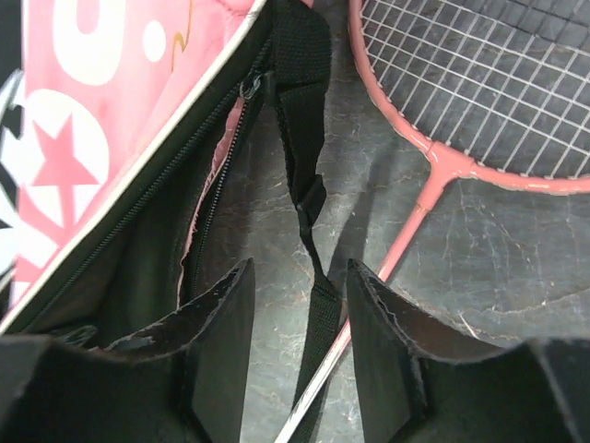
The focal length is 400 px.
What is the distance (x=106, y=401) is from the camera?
4.4 centimetres

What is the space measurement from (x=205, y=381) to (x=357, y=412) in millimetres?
188

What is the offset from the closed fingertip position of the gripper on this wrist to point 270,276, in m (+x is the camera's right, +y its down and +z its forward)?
(-0.017, 0.017, 0.103)

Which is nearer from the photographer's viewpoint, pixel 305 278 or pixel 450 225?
pixel 450 225

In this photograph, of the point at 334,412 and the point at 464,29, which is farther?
the point at 334,412

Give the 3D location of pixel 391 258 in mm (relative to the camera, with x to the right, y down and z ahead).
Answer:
(53, 20, 217)

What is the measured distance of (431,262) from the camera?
208 millimetres

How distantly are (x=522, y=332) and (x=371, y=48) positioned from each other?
0.541 ft

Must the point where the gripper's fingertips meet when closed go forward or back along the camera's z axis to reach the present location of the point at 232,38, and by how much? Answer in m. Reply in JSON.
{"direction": "back", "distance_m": 0.020}

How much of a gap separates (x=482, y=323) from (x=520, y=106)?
108mm

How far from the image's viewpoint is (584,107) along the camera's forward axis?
174 millimetres

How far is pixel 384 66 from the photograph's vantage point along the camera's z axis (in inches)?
8.29

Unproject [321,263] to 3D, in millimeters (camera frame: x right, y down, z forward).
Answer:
(16, 25, 236)

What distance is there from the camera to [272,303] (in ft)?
0.829

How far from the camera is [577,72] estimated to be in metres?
0.174

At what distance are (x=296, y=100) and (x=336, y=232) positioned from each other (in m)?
0.099

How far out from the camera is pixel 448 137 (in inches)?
7.89

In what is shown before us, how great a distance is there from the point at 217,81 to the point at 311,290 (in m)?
0.142

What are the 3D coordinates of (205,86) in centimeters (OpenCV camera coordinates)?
(-3.0, -4.5, 13.4)

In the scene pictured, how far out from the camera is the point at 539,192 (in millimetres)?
184

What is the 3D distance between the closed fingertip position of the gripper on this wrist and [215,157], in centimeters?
5.5

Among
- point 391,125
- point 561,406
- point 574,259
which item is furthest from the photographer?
point 391,125

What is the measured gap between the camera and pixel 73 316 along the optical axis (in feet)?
0.700

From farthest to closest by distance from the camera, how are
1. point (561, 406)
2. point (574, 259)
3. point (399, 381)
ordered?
point (574, 259)
point (399, 381)
point (561, 406)

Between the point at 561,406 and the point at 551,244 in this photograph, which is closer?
the point at 561,406

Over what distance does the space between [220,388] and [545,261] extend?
6.64 inches

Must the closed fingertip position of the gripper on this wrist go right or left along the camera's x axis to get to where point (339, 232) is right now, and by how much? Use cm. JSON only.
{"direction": "right", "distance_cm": 2.4}
